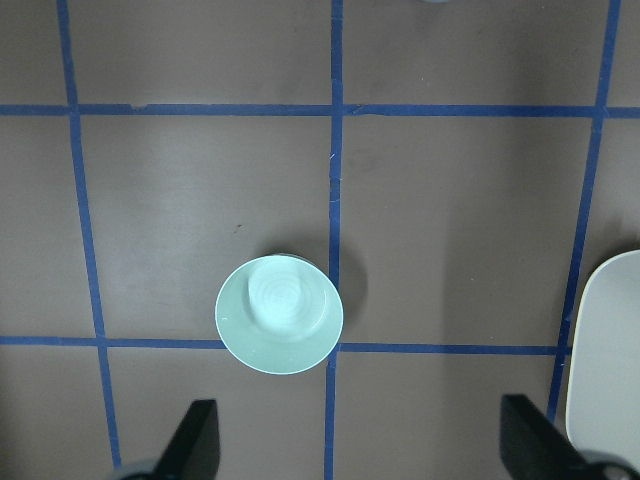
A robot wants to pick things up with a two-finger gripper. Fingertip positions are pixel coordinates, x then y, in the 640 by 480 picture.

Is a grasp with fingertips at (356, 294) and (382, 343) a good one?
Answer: No

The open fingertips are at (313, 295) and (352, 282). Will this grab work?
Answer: Yes

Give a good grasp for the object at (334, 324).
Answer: [[295, 323], [309, 375]]

